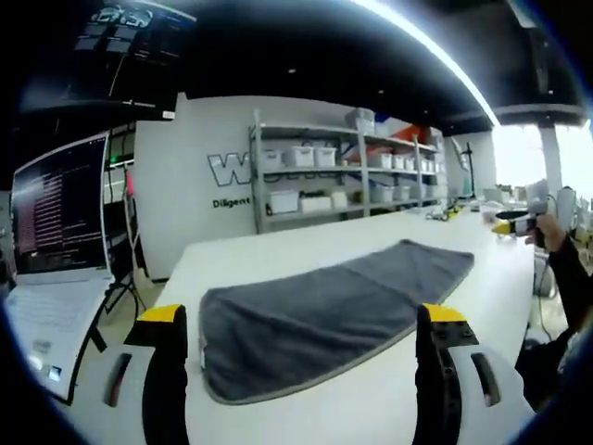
Where along the depth axis is the wall near (185, 195), counting from the camera, in cm? Leave out the unit.
Answer:
228
Which is nearer in depth, the white table near (278, 255) or pixel (363, 145)?
Answer:
white table near (278, 255)
Give the depth of pixel (419, 187) relative to the camera. Measure in cm. Leave out the unit.
Answer:
330
How long would a straight line from pixel (396, 208) to the white table near (278, 255) be, in cm? Leave out the unit.
Answer:
364
Which has the larger depth value, pixel (258, 371) or pixel (337, 194)?
Answer:
pixel (337, 194)
In terms of distance to the camera, which is greater: pixel (396, 208) or pixel (364, 349)?
Answer:
pixel (396, 208)
What's the depth to pixel (274, 353), in cm? Leave out the unit.
Answer:
24
